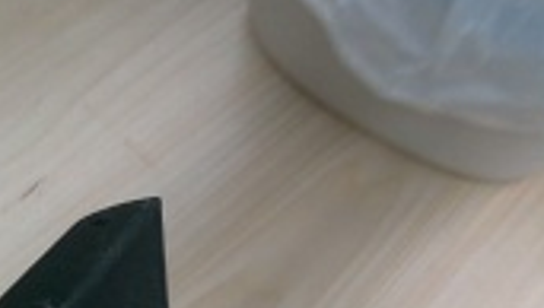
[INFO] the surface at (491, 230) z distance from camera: 31.3 centimeters.
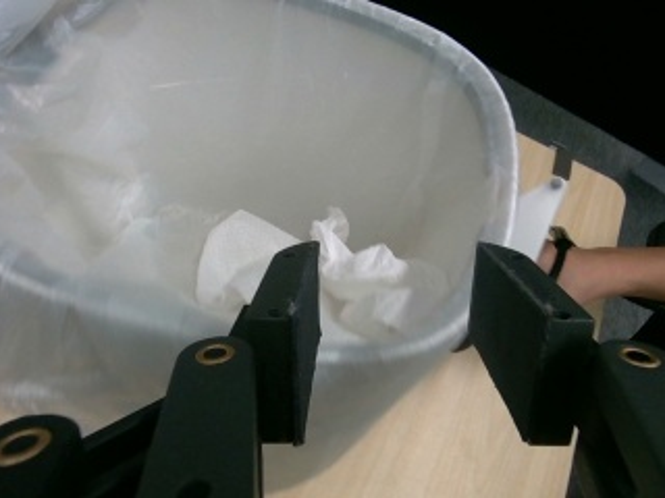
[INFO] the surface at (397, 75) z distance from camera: 23.0 centimeters.
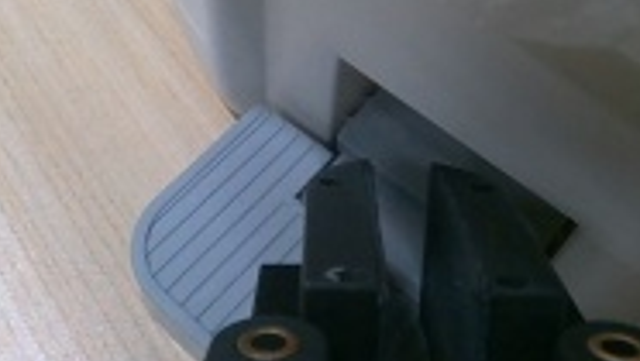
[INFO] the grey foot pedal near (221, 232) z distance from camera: 11.5 centimeters.
